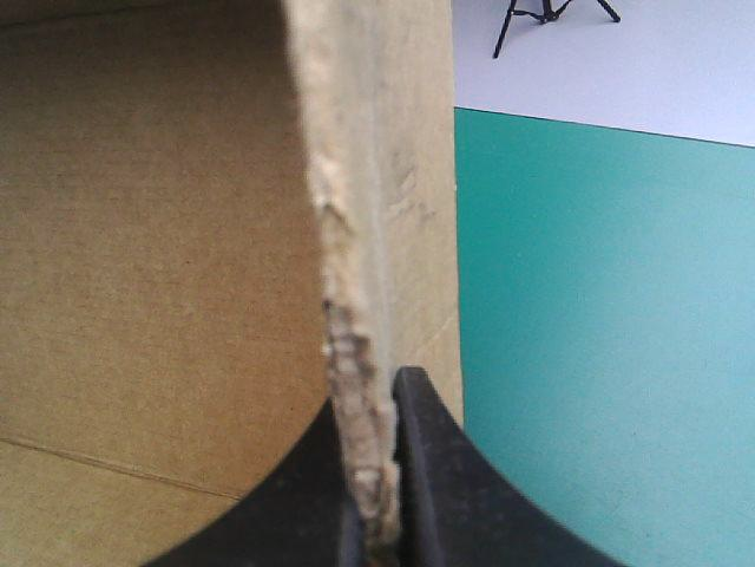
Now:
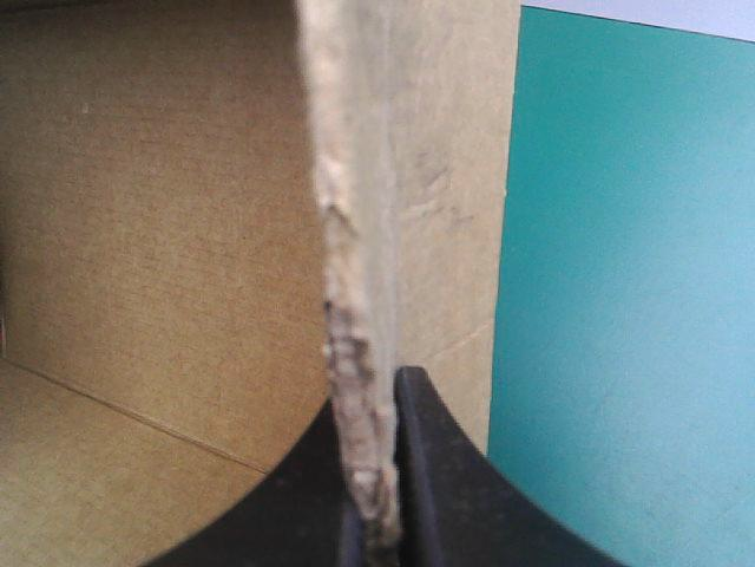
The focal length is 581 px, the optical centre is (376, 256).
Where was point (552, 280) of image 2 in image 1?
[465, 328]
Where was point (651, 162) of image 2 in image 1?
[538, 225]
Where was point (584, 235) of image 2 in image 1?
[489, 289]
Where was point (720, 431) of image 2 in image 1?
[603, 442]
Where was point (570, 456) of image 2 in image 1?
hidden
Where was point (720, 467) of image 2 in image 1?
[604, 472]
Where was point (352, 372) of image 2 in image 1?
moved
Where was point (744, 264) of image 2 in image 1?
[614, 302]
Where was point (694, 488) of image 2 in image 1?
[585, 492]
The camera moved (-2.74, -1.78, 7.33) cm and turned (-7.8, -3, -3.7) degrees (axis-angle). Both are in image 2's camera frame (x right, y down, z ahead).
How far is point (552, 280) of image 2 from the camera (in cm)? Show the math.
In image 1: (465, 328)
Lens distortion: small
Without the rotation = (465, 328) rotated by (7.8, 3, 3.7) degrees = (493, 255)
Disparity in x = 493 − 552 = -59 px
Pixels from centre = 493 − 376 = 117 px
Depth = (focal length × move right − pixels from centre × move ahead) ÷ disparity = (581 × (-2.74) − 117 × 7.33) ÷ (-59) = (-1591.94 − 857.61) ÷ (-59) = -2449.55 ÷ (-59) = 41.5 cm
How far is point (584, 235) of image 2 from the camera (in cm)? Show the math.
In image 1: (489, 289)
Lens distortion: small
Without the rotation = (489, 289) rotated by (7.8, 3, 3.7) degrees = (521, 218)
Disparity in x = 521 − 584 = -63 px
Pixels from centre = 521 − 376 = 145 px
Depth = (focal length × move right − pixels from centre × move ahead) ÷ disparity = (581 × (-2.74) − 145 × 7.33) ÷ (-63) = (-1591.94 − 1062.85) ÷ (-63) = -2654.79 ÷ (-63) = 42.1 cm
